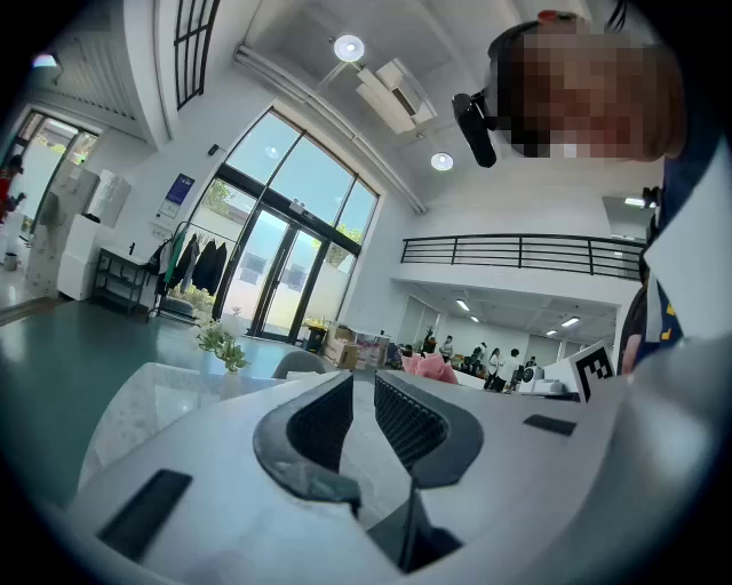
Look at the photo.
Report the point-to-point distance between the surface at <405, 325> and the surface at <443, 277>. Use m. About 1.96 m.
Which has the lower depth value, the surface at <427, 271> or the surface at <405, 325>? The surface at <427, 271>.
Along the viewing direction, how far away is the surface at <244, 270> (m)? About 2.77 m.
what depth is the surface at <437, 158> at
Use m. About 3.49 m.
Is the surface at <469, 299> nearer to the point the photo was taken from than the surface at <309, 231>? No.
